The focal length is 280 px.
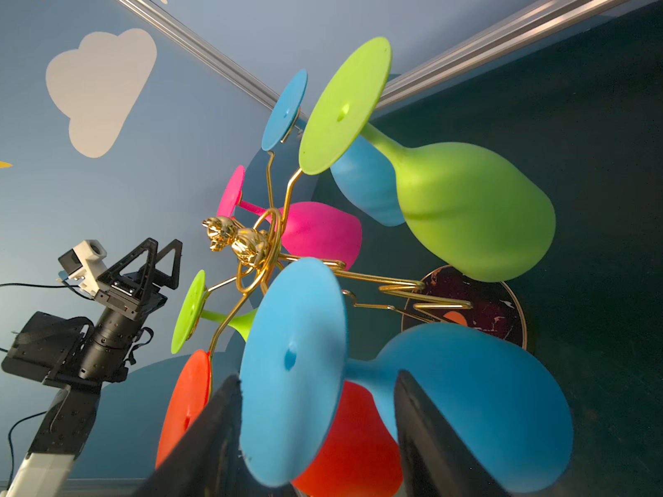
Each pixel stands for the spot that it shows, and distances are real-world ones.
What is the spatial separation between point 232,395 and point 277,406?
3.6cm

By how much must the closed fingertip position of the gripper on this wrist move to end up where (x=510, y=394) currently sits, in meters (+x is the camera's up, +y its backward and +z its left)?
(-0.018, -0.042, -0.089)

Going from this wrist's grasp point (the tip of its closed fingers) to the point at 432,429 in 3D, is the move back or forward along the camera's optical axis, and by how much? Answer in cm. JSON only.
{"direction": "back", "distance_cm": 2.5}

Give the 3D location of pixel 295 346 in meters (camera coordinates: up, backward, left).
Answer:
(-0.038, -0.119, 0.016)

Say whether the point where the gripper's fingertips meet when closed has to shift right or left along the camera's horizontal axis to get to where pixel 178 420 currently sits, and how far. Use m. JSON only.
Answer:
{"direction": "left", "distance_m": 0.088}

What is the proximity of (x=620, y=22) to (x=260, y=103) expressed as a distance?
731 millimetres

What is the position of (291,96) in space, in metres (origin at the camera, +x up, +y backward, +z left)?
(0.134, -0.250, 0.039)

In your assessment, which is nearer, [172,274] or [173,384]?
[172,274]

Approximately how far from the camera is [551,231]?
224 millimetres

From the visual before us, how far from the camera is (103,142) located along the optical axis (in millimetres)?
600

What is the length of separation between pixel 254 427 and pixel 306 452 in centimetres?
3.4

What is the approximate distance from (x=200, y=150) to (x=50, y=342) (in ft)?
1.708

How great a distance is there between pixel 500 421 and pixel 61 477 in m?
0.529

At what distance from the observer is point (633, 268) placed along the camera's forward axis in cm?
27.7

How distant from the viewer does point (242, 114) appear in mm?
767

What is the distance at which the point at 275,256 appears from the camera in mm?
209

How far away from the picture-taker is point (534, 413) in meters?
0.143

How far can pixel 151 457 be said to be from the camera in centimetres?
74.4

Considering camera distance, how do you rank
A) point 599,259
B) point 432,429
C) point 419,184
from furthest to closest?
point 599,259 > point 419,184 > point 432,429

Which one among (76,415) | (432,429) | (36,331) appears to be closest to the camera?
(432,429)

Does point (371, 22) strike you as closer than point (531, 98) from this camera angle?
No

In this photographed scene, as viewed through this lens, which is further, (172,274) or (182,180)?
(182,180)

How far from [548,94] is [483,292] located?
26.7 centimetres

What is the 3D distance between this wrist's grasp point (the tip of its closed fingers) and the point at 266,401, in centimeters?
3.4

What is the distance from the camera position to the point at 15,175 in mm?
527

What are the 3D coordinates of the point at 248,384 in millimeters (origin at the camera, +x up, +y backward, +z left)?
(-61, -137, 41)

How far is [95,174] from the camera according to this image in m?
0.600
